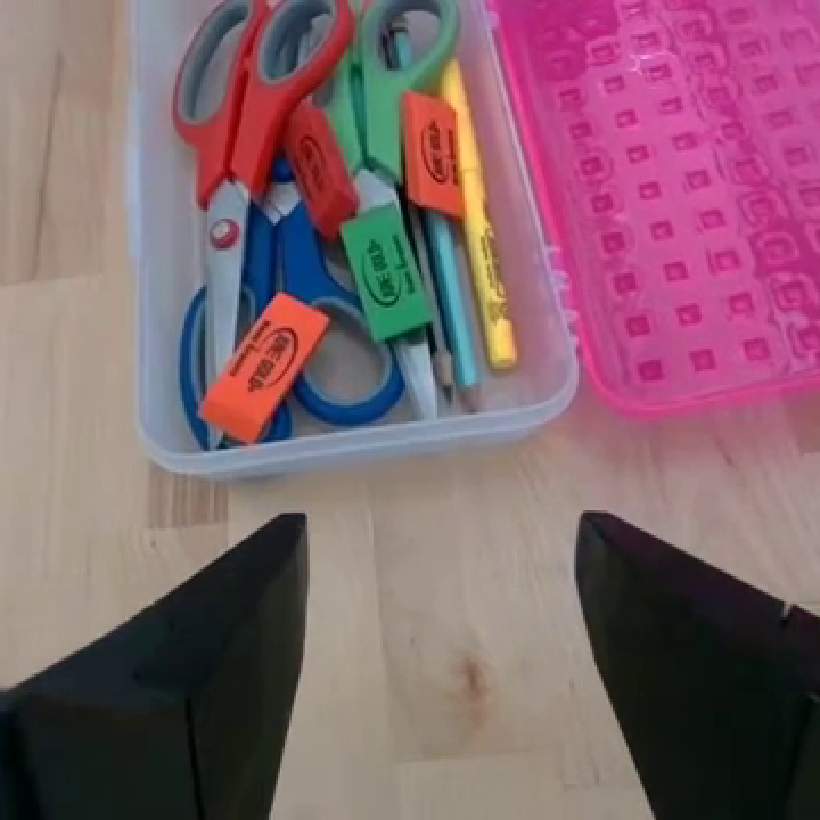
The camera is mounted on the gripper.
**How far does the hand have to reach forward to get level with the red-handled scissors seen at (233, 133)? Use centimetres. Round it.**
I'd say 20 centimetres.

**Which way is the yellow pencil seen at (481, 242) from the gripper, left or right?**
Right!

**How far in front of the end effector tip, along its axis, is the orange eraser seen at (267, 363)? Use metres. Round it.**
About 0.13 metres.

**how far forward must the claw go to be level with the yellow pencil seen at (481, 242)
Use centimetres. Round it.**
Roughly 17 centimetres.

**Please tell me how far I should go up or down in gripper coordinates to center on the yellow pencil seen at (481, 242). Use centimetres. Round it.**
You'd move 2 centimetres up.

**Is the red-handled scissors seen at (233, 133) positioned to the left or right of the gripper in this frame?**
Looks like left.

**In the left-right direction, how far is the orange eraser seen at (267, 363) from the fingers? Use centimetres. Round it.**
Roughly 4 centimetres to the left.

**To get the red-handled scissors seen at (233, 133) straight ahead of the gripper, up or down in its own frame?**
Go up.

